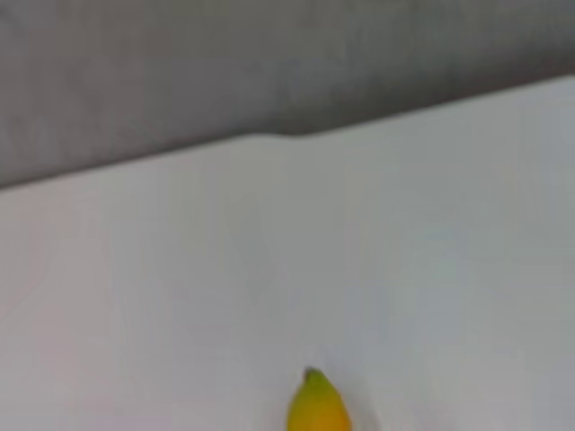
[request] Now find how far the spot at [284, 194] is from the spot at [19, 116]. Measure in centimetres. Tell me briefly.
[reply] From the spot at [19, 116] to the spot at [284, 194] it is 24.6cm.
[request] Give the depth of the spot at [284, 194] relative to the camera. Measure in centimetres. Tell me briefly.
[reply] The estimated depth of the spot at [284, 194] from the camera is 44.5cm.
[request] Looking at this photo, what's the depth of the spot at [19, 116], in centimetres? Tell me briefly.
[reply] The distance from the camera to the spot at [19, 116] is 48.5cm.
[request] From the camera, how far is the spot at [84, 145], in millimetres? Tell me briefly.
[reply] From the lens, the spot at [84, 145] is about 514mm away.
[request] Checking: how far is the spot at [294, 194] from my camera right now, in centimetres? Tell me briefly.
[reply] The z-distance from the camera to the spot at [294, 194] is 44.3cm.
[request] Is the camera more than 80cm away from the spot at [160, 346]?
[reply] No.
